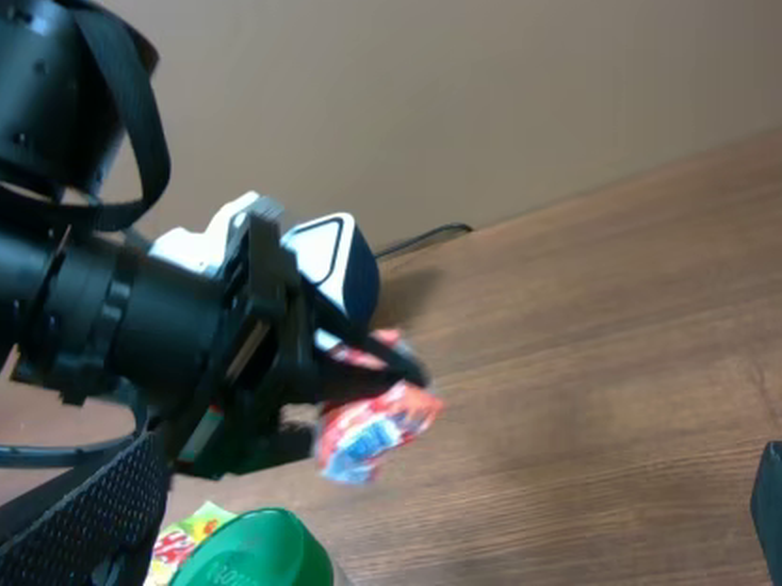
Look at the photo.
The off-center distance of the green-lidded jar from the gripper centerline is 0.078 m left.
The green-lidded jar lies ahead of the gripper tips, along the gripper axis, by 0.096 m.
